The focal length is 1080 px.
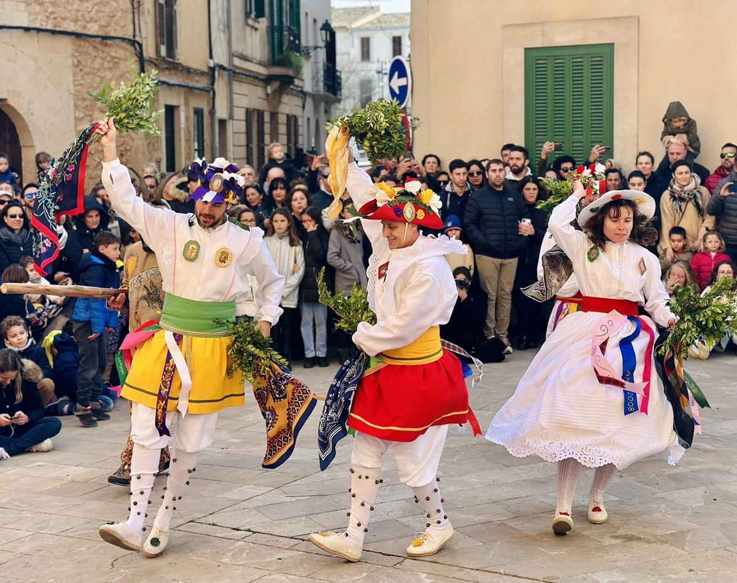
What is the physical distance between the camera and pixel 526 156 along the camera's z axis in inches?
465

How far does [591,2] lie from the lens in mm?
12539

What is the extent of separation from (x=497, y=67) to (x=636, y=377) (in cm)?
788

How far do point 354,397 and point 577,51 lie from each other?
846 cm

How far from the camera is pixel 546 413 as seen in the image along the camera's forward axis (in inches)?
229

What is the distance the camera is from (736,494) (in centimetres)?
632

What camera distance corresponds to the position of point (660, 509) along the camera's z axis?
239 inches

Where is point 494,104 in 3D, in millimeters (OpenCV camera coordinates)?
(1516, -2257, 13039)

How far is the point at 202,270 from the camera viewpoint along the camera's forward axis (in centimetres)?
564

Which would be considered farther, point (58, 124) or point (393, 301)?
point (58, 124)

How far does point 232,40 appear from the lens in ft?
87.4

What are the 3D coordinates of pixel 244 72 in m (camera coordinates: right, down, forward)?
(-3.21, -5.66, 27.91)

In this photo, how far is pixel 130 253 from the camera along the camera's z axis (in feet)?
23.2

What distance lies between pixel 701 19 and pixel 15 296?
7.99 m

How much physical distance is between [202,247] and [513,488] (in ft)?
7.92

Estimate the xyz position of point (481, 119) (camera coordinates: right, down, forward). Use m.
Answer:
(1.36, -2.08, 13.06)

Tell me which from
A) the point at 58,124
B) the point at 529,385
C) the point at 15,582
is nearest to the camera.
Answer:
the point at 15,582

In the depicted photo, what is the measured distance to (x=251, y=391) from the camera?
9711 mm

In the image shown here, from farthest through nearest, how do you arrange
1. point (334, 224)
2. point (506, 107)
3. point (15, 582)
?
point (506, 107), point (334, 224), point (15, 582)

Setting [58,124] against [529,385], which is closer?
[529,385]

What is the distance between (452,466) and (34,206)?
3.07 m

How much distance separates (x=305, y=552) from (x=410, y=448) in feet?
2.52

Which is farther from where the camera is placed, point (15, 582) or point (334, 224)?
point (334, 224)
